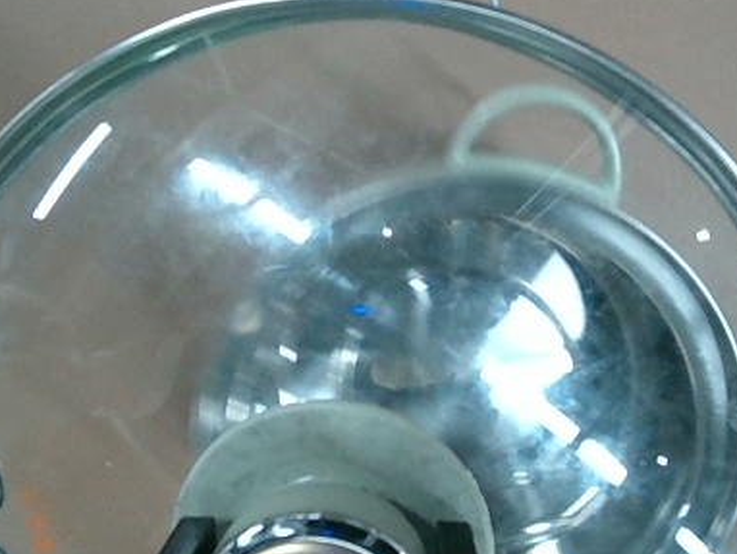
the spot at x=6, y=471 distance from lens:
20.8 centimeters.
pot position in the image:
x=556, y=354
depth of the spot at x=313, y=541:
13.8 centimeters.
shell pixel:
Can't see any shell.
